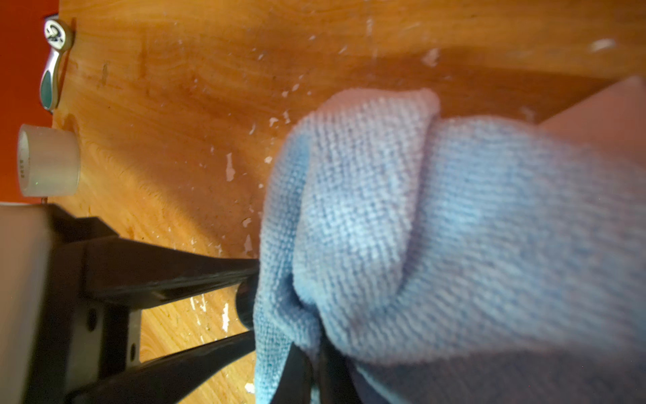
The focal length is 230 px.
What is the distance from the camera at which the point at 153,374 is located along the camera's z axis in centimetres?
9.1

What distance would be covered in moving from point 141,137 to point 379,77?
246 mm

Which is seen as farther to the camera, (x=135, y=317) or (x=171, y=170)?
(x=171, y=170)

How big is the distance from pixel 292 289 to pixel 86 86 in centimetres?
43.0

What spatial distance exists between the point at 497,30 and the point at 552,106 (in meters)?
0.034

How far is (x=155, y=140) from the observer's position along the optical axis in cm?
22.0

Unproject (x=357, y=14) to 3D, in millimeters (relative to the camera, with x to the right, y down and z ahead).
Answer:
(21, -88, 117)

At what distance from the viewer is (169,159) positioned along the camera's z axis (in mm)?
208

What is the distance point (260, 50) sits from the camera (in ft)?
0.494

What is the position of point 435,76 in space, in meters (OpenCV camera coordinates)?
(0.053, -0.049, 0.099)

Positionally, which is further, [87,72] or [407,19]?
[87,72]

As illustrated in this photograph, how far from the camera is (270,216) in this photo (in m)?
0.079

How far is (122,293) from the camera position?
82 mm

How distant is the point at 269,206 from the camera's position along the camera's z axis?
0.079 metres

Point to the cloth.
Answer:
(436, 228)

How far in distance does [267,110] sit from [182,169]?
0.104 meters

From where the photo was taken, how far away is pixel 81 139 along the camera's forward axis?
32.8 centimetres

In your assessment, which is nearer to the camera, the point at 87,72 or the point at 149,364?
the point at 149,364
